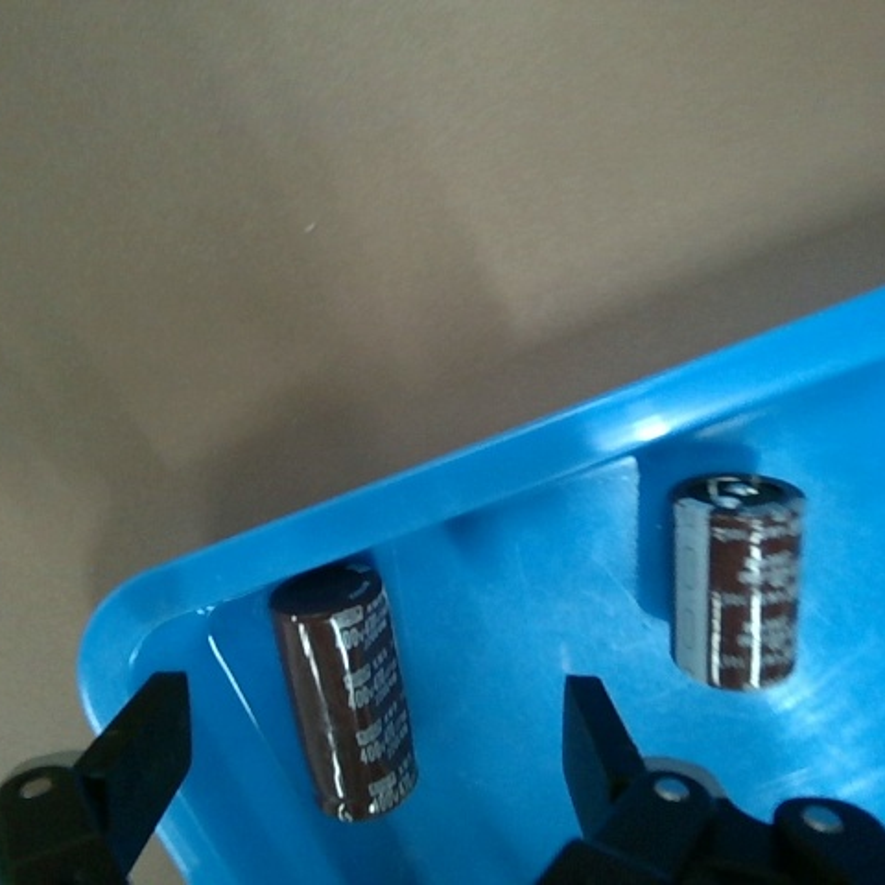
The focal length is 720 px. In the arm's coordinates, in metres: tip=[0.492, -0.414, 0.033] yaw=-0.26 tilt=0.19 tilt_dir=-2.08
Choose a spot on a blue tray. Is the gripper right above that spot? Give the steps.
Blue tray: pixel (515, 548)
Where the gripper would land: (383, 675)
Gap right in the picture ≈ 0.036 m
Gap up in the picture ≈ 0.026 m
Picture right, in the arm's axes = (cos(yaw), sin(yaw)) = (cos(-0.26), sin(-0.26)) = (0.966, -0.257)
Picture up, in the arm's axes = (-sin(yaw), cos(yaw)) = (0.257, 0.966)
Move = gap right × picture right + gap up × picture up = 0.036 × (0.966, -0.257) + 0.026 × (0.257, 0.966) = (0.041, 0.016) m
New position = tip + move = (0.492, -0.414) + (0.041, 0.016) = (0.533, -0.398) m
Length of the move = √(0.041² + 0.016²) = 0.044 m
Lined up (within 0.02 m)? 0.044 ≥ 0.02, so no
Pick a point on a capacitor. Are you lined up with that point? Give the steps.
Capacitor: pixel (330, 613)
Where the gripper would land: (383, 675)
Gap right in the picture ≈ -0.011 m
Gap up in the picture ≈ 0.021 m
Picture right, in the arm's axes = (cos(yaw), sin(yaw)) = (cos(-0.26), sin(-0.26)) = (0.966, -0.257)
Picture up, in the arm's axes = (-sin(yaw), cos(yaw)) = (0.257, 0.966)
Move = gap right × picture right + gap up × picture up = -0.011 × (0.966, -0.257) + 0.021 × (0.257, 0.966) = (-0.005, 0.023) m
New position = tip + move = (0.492, -0.414) + (-0.005, 0.023) = (0.487, -0.391) m
Length of the move = √((-0.005)² + 0.023²) = 0.024 m
Lined up (within 0.02 m)? 0.024 ≥ 0.02, so no
